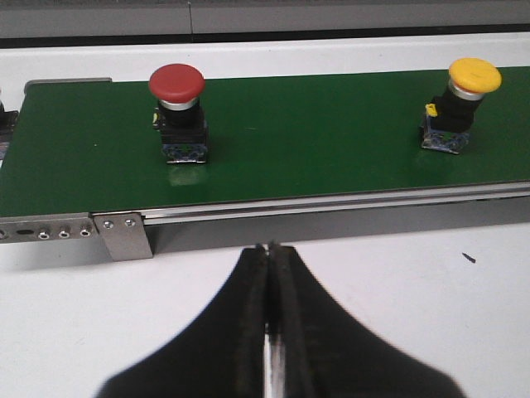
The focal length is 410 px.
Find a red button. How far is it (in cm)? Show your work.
Location: (175, 83)
Endpoints: (149, 83), (204, 83)
Span in the image = 204 - 149 = 55 px
Real span ~ 3.8 cm
Depth = focal length * real span / span in the image = 410 * 3.8 / 55 = 28.3 cm
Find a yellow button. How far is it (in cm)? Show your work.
Location: (474, 75)
Endpoints: (450, 75), (500, 75)
Span in the image = 500 - 450 = 50 px
Real span ~ 3.6 cm
Depth = focal length * real span / span in the image = 410 * 3.6 / 50 = 29.5 cm
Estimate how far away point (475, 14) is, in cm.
59.0
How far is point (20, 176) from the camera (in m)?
0.315
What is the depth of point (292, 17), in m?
0.553
